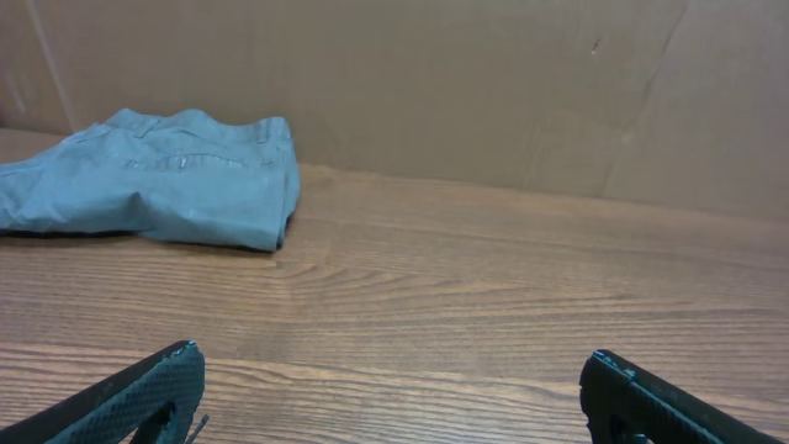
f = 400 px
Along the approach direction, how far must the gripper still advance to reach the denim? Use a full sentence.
In the gripper's forward direction, the gap from the tips to the denim measures 33.1 centimetres.
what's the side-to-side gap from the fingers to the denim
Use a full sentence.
The horizontal offset in the image from the tool tip to the denim is 22.9 centimetres left.
